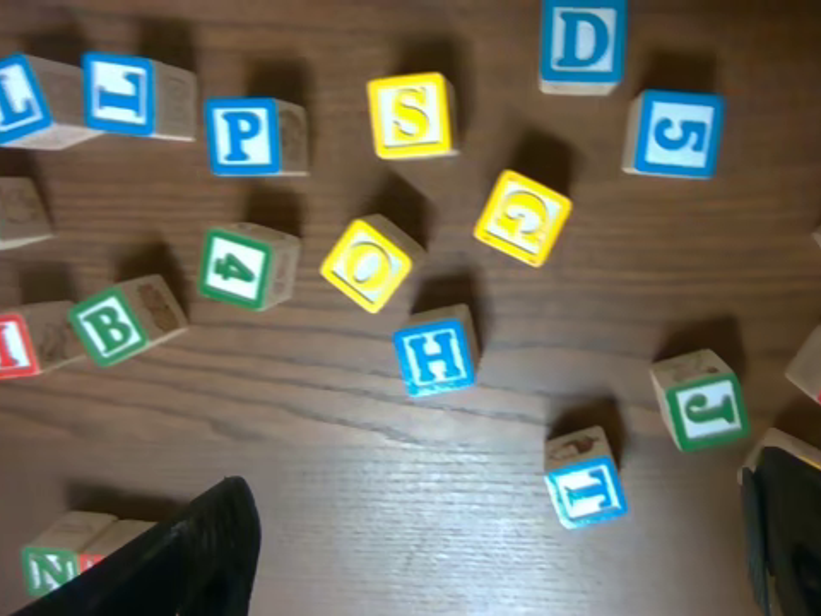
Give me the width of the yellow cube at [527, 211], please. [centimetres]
Somewhere near 3.1 cm.
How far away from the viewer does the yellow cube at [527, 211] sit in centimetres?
It's 22.0 cm away.
